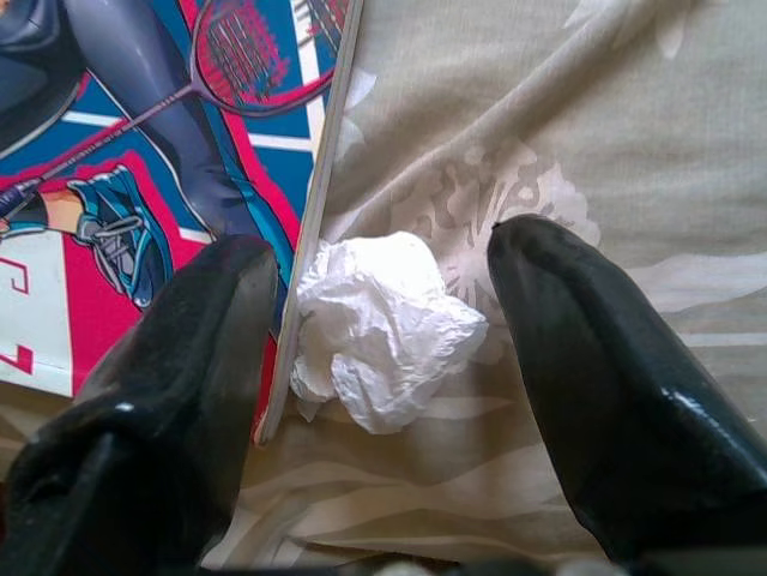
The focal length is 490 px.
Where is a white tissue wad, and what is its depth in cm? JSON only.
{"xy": [385, 333], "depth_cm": 10.3}
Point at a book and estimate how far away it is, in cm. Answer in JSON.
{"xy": [230, 159], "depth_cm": 12.4}
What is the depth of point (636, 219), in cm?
11.7
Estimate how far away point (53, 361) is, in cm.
12.9
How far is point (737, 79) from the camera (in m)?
0.114
